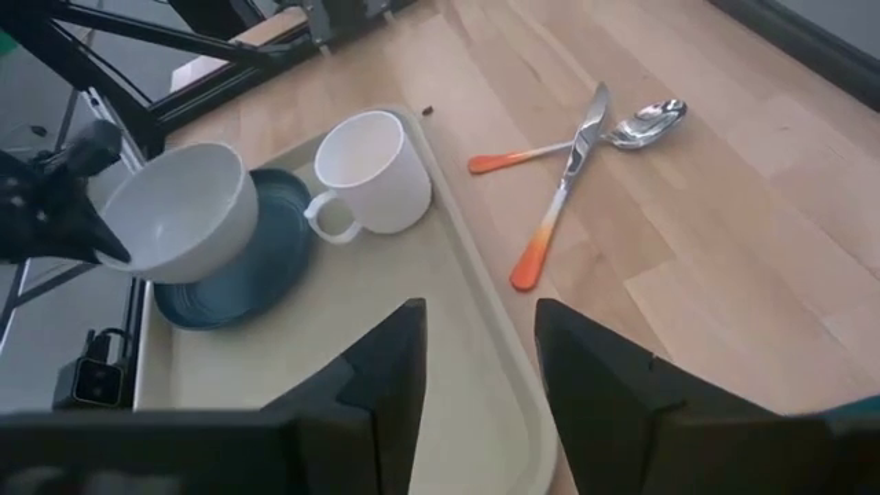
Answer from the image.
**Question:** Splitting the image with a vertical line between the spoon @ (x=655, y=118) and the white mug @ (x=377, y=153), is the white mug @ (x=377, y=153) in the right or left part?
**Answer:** left

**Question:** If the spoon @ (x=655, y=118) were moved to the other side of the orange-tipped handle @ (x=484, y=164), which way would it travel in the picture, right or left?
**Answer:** left

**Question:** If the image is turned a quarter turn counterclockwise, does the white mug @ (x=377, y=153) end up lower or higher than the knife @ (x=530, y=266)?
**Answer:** lower

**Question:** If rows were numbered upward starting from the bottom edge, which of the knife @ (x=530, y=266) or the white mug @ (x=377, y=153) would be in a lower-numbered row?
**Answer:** the knife

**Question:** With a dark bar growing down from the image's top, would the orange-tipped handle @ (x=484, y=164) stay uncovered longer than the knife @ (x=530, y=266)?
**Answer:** no

